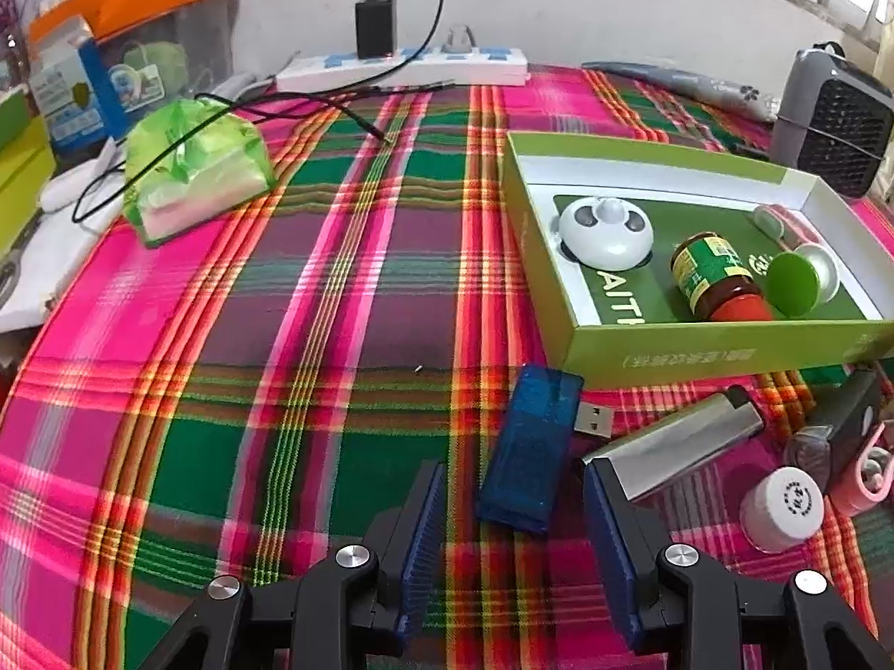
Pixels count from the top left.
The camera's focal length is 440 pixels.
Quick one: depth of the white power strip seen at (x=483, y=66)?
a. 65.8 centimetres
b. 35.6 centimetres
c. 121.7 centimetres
b.
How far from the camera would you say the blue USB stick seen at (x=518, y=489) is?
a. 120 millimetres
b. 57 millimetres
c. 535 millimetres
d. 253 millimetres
a.
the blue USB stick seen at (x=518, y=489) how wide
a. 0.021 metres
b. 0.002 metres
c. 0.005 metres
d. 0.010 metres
a.
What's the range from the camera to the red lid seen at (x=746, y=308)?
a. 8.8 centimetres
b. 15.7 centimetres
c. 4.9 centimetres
b.
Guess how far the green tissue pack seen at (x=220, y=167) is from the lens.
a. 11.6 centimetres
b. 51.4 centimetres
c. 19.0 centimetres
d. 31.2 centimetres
c.
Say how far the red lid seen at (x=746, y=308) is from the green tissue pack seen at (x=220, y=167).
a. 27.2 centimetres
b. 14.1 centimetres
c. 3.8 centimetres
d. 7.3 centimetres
a.
